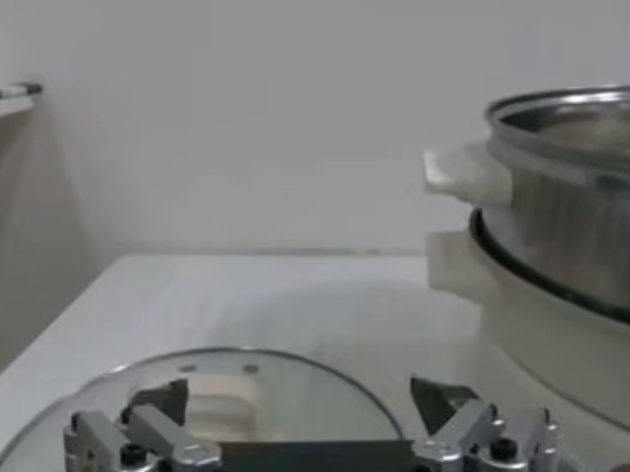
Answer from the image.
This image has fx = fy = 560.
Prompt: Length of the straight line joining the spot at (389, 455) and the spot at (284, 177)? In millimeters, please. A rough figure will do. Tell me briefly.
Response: Straight line: 547 mm.

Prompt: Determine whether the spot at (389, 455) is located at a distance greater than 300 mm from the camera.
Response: no

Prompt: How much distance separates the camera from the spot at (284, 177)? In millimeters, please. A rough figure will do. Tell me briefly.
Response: 694 mm or so.

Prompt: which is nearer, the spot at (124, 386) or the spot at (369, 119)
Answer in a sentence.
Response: The spot at (124, 386) is nearer the lens.

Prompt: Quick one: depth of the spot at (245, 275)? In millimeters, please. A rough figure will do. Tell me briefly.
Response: Estimated at 661 mm.

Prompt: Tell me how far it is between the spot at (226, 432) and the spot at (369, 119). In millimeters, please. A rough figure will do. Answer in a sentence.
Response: My estimate is 426 mm.

